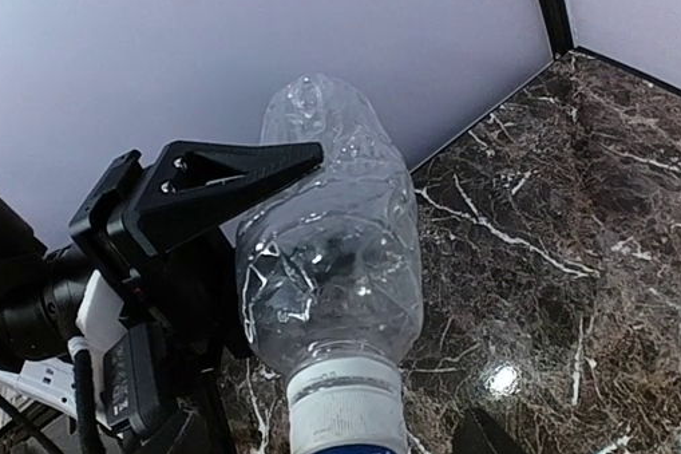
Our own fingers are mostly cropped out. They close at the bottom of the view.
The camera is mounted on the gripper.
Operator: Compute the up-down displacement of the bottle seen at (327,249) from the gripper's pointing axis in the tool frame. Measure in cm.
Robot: Up by 1.1 cm
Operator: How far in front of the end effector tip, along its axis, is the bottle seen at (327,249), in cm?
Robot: 6.2 cm
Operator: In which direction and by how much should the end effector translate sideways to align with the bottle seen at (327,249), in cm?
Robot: Left by 0.2 cm
